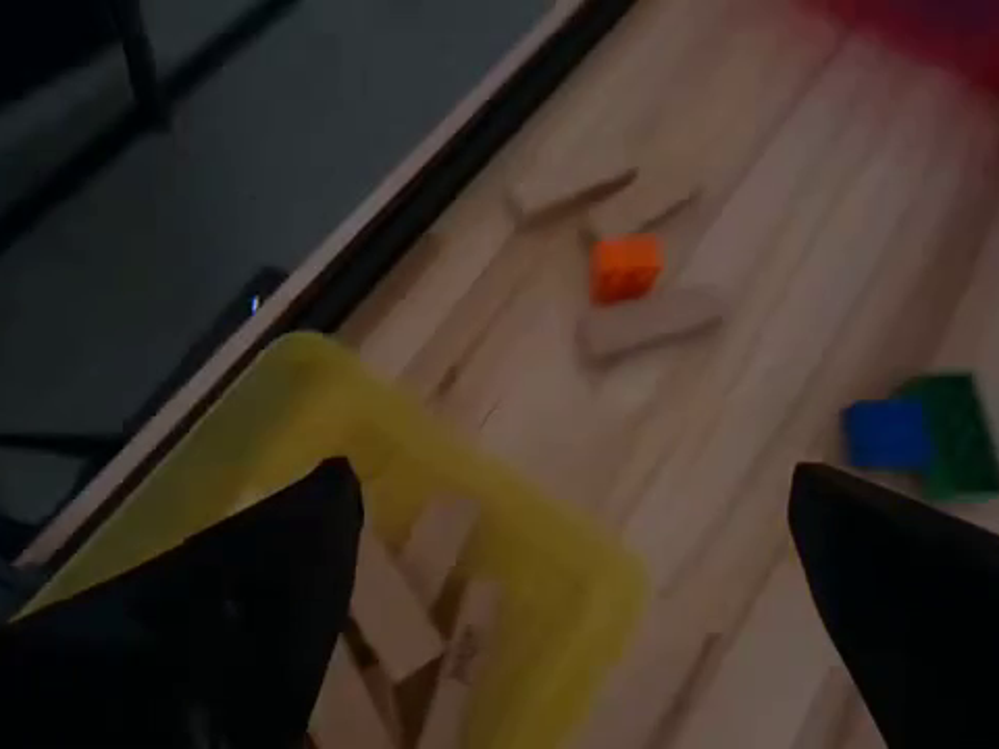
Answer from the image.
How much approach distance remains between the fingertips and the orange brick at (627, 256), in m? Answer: The orange brick at (627, 256) is 0.255m ahead.
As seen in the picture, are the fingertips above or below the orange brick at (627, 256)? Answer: The fingertips appear below the orange brick at (627, 256) in the picture.
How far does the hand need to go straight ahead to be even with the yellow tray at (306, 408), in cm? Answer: Approximately 20.5cm.
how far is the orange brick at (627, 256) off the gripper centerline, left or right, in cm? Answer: Probably 4.1cm to the right.
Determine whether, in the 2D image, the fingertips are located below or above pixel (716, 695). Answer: In the 2D image, the fingertips are above pixel (716, 695).
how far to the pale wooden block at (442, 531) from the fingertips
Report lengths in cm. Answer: It measures 20.5cm.
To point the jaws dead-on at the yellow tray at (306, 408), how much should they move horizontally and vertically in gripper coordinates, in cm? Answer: Shift 11.7cm to the left and 6.9cm down.
